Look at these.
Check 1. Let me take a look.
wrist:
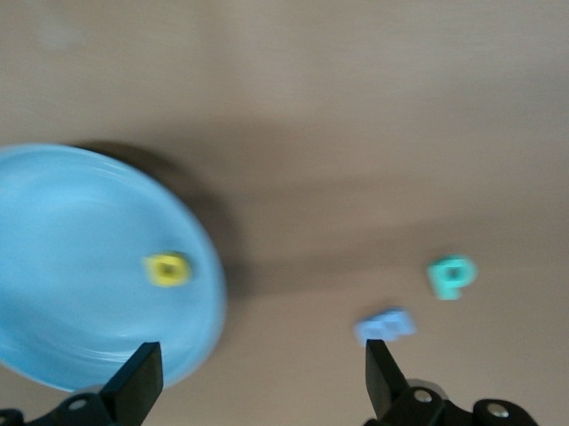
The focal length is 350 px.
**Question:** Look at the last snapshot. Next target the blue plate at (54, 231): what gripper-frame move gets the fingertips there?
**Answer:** Left 6 inches, up 2 inches and forward 3 inches.

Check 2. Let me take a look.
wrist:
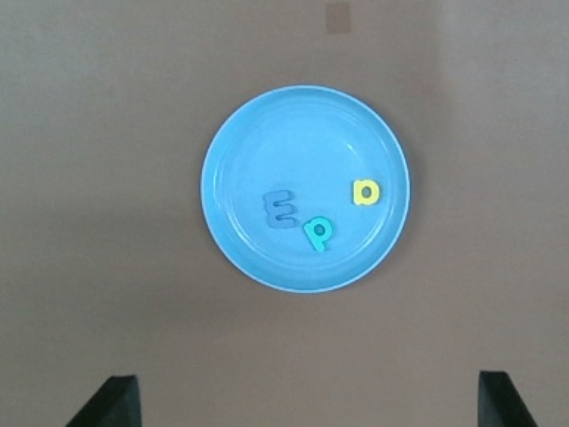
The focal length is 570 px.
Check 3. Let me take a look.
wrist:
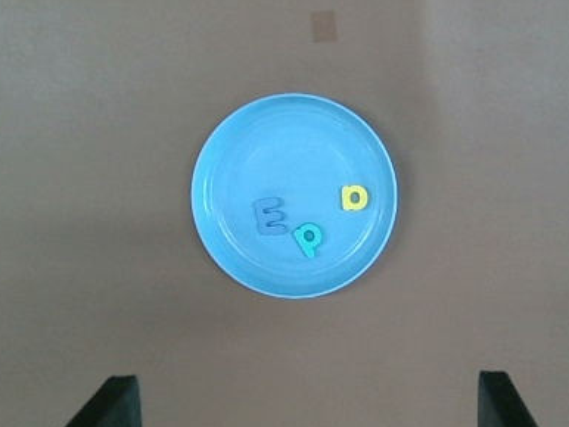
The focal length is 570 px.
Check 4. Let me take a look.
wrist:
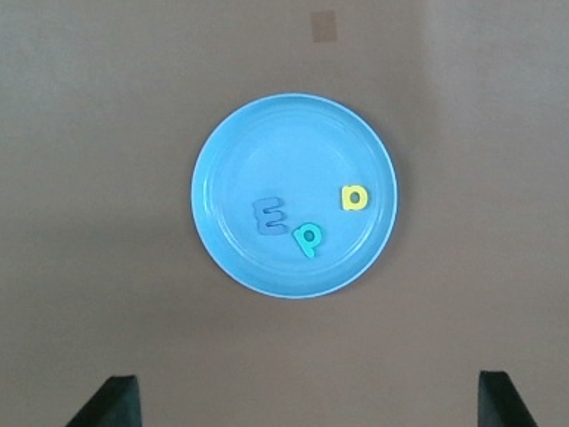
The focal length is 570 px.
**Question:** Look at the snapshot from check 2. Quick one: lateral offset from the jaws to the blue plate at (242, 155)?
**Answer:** Left 4 inches.

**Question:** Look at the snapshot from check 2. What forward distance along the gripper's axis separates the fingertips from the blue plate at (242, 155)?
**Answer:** Approx. 15 inches.

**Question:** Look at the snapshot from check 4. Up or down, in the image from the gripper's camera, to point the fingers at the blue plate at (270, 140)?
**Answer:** Up.

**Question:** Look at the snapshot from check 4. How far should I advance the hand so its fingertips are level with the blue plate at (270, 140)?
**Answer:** Approx. 16 inches.

